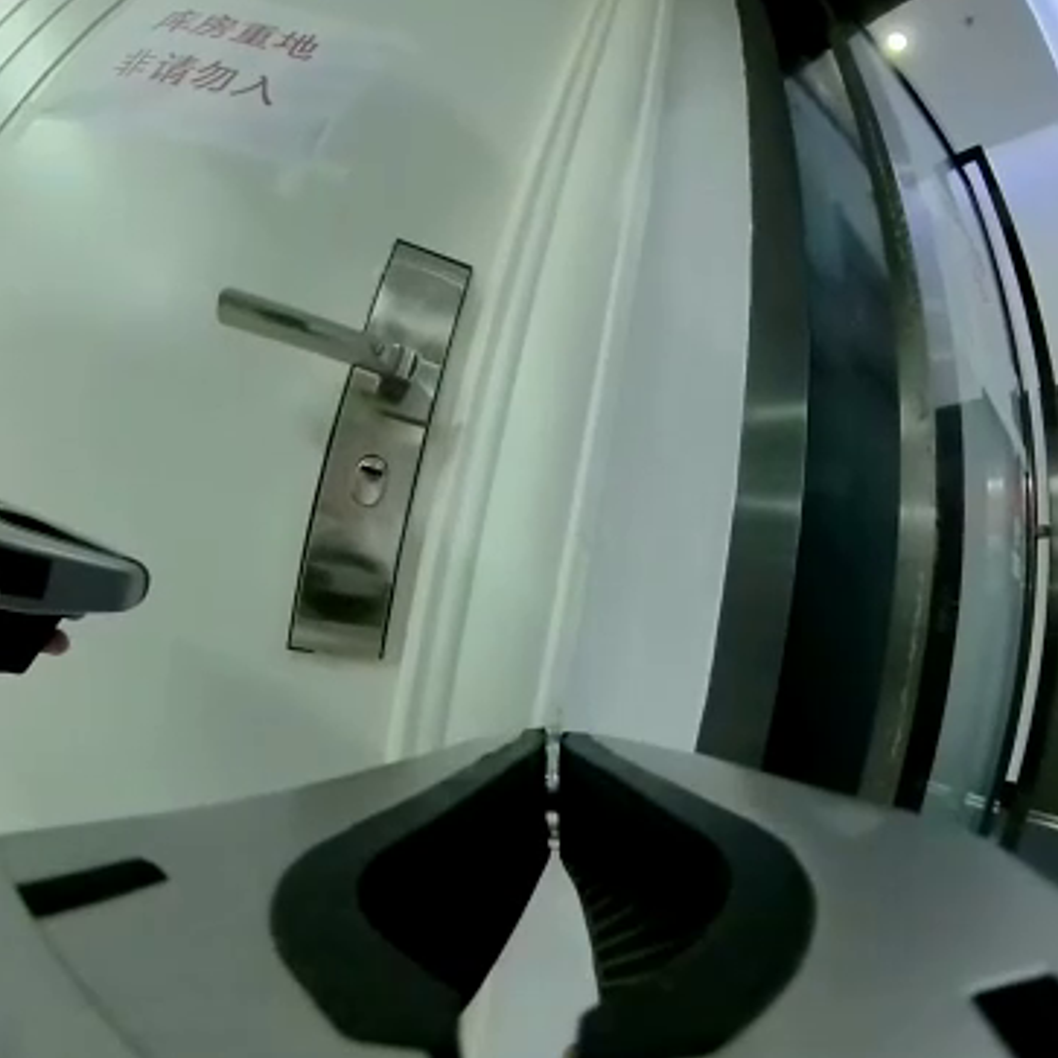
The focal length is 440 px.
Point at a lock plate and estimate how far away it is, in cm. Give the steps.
Position in the image: (380, 438)
Edges: (330, 441), (421, 463)
Apparent span = √((421 − 330)² + (463 − 441)²) = 94 px
Physical span ≈ 6.8 cm
Depth = focal length × physical span / apparent span = 440 × 6.8 / 94 = 31.8 cm
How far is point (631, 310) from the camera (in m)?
0.360
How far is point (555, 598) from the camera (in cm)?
32.3
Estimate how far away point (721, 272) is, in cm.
44.2
